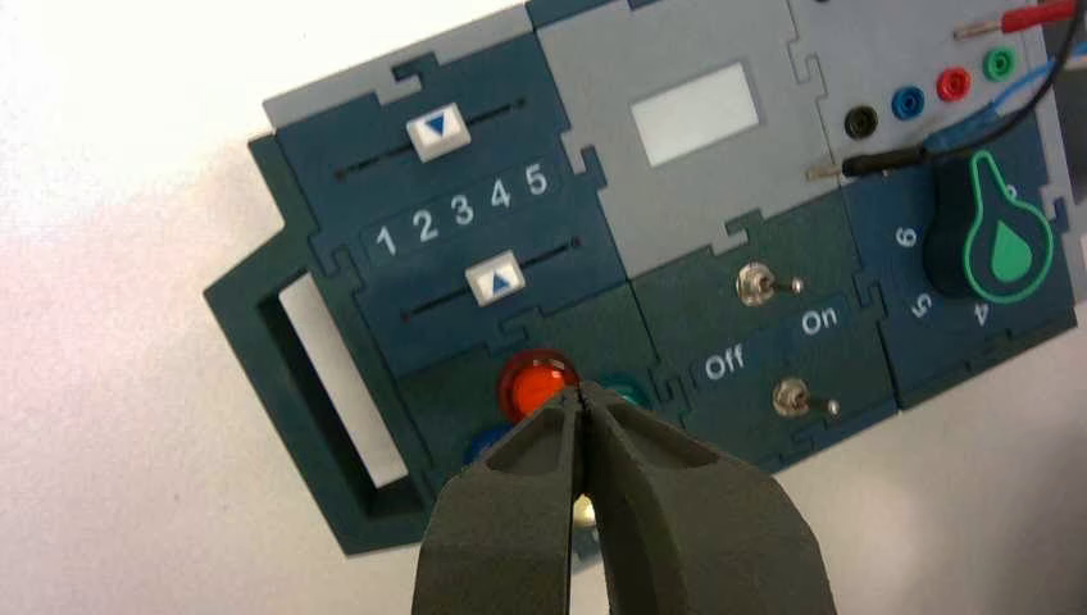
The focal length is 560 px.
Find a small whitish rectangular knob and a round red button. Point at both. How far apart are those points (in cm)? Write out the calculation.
Small whitish rectangular knob: at (496, 278), depth ≈ 20.9 cm
Round red button: at (539, 383), depth ≈ 21.2 cm
Difference in the image plane ≈ 4.3 cm
Depth difference = 21.2 - 20.9 = 0.3 cm
Straight-line distance = √(difference in the image plane² + depth difference²) = √(4.3² + 0.3²) = 4.3 cm
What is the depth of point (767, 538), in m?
0.070
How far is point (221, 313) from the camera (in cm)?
19.7
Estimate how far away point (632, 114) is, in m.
0.212
